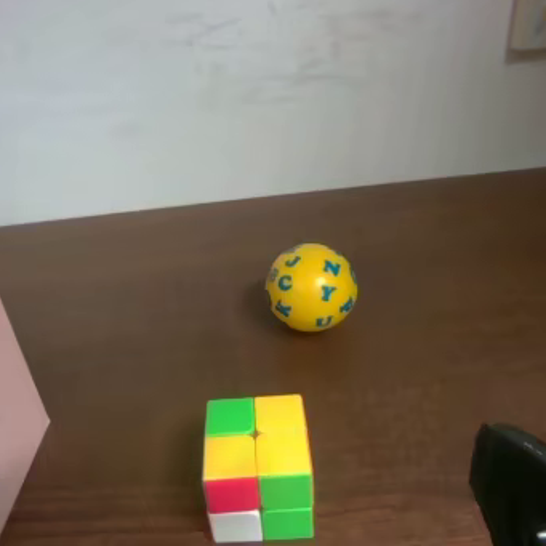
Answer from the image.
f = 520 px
1. Would the ball need a longer hook than the colour cube located at 258,465 to pull it in to the camera?
yes
2. Would the camera flash's light be weaker by the time it reached the ball than at the colour cube located at 258,465?
yes
